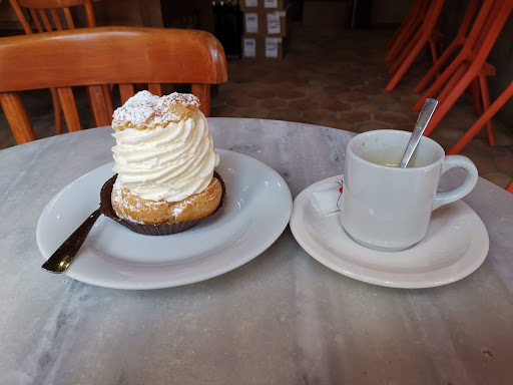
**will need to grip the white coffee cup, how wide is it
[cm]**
8.3 cm

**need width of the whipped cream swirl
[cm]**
7.9 cm

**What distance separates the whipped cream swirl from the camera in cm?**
48.3 cm

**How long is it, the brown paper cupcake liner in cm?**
8.6 cm

